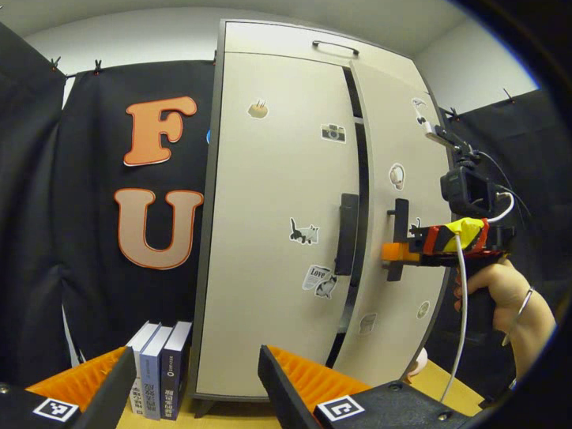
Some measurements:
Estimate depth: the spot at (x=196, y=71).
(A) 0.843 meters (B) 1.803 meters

(A)

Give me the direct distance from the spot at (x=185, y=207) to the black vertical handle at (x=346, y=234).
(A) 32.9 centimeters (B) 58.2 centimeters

(B)

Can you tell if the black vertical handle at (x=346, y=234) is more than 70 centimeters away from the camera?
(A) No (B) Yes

(A)

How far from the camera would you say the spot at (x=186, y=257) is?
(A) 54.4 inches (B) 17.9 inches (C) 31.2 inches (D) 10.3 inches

(C)

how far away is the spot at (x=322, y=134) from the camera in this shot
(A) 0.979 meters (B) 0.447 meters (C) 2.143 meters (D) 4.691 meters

(B)

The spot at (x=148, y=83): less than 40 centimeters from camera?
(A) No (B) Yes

(A)

